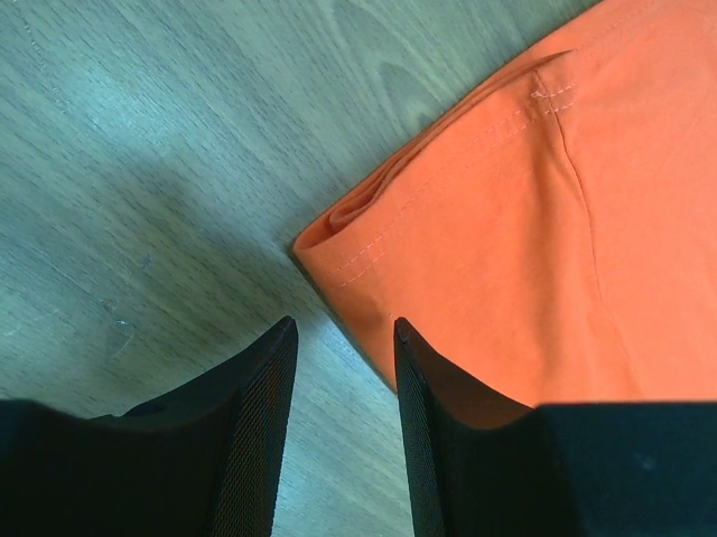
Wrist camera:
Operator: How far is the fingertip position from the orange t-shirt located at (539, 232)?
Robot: Roughly 11.0 cm.
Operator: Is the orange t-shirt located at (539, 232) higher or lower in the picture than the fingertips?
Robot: Higher.
